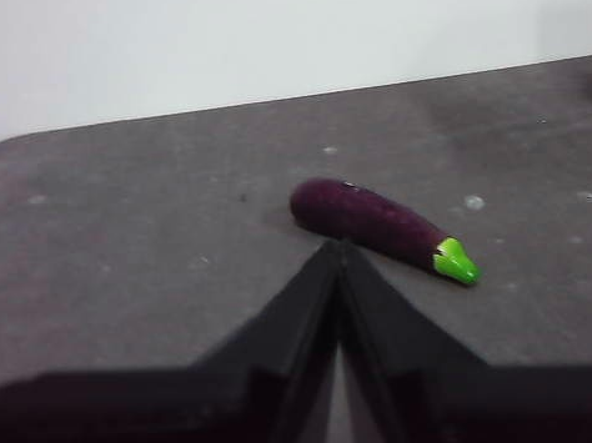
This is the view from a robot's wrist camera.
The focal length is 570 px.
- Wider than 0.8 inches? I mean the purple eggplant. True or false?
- True
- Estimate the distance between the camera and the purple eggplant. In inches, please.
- 16.5 inches
